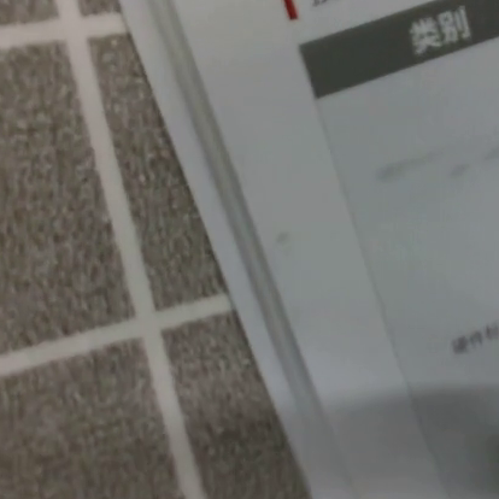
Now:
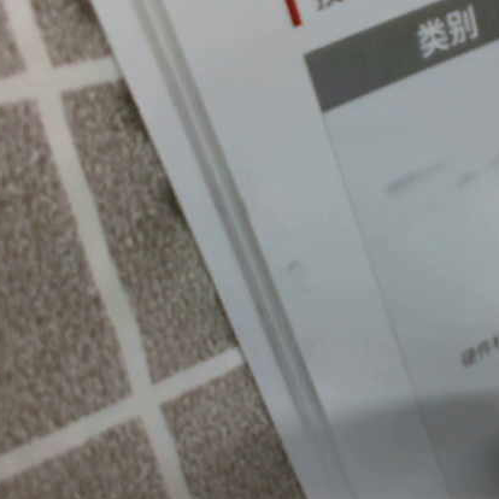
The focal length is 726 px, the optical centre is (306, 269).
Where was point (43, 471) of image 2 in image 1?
[49, 371]
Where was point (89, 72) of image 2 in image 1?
[115, 23]
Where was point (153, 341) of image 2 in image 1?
[156, 272]
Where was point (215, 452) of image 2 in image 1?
[211, 381]
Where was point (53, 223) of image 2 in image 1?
[74, 152]
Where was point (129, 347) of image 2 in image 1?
[134, 271]
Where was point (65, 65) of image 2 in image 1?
[93, 15]
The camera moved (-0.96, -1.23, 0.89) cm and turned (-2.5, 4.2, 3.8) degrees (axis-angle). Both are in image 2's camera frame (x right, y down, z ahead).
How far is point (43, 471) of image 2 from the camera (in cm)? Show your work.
In image 1: (49, 371)
Lens distortion: small
Without the rotation = (49, 371) rotated by (2.5, -4.2, -3.8) degrees = (-4, 360)
Shift in y = 360 − 471 = -111 px
Pixels from centre = 360 − 269 = 91 px
Depth = (focal length × move down − pixels from centre × move ahead) / shift = (726 × (-1.23) − 91 × 0.89) / (-111) = (-892.98 − 80.99) / (-111) = -973.97 / (-111) = 8.8 cm
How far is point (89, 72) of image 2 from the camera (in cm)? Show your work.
In image 1: (115, 23)
Lens distortion: small
Without the rotation = (115, 23) rotated by (2.5, -4.2, -3.8) degrees = (36, -4)
Shift in y = -4 − 72 = -76 px
Pixels from centre = -4 − 269 = -273 px
Depth = (focal length × move down − pixels from centre × move ahead) / shift = (726 × (-1.23) − (-273) × 0.89) / (-76) = (-892.98 − (-242.97)) / (-76) = -650.01 / (-76) = 8.6 cm
